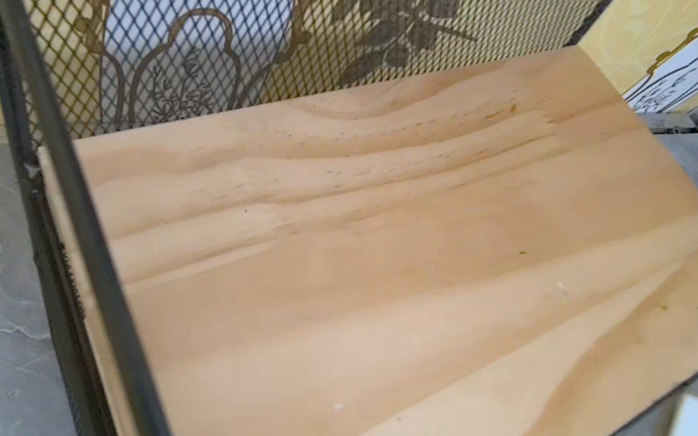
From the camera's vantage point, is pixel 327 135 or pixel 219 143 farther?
pixel 327 135

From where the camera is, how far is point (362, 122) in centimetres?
22.1

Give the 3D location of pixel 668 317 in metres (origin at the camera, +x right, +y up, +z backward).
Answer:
(0.127, -0.040, -0.241)

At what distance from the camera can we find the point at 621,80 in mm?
609

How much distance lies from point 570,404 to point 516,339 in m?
0.03

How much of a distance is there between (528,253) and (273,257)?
110 mm

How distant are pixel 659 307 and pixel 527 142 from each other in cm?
8.4

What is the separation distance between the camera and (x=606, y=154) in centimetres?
27.8

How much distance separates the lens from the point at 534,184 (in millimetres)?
247

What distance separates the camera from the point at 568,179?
257mm

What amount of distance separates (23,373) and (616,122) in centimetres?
34.1

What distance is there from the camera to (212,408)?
0.441 ft

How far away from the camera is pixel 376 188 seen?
0.21m

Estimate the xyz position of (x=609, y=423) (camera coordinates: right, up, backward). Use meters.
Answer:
(0.089, -0.069, -0.201)

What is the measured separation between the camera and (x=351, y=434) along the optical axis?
15.2 cm

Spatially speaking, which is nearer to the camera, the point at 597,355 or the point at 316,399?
the point at 316,399

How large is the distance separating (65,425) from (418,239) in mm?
211

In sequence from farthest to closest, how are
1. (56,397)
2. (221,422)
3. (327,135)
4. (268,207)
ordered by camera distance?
(56,397), (327,135), (268,207), (221,422)

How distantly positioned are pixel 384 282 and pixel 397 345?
0.02m

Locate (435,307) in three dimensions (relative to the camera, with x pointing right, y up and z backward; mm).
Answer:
(28, -30, -190)

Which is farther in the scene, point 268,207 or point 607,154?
point 607,154

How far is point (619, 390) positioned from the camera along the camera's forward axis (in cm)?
21.1

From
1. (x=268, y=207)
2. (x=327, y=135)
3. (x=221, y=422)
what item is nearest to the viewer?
(x=221, y=422)
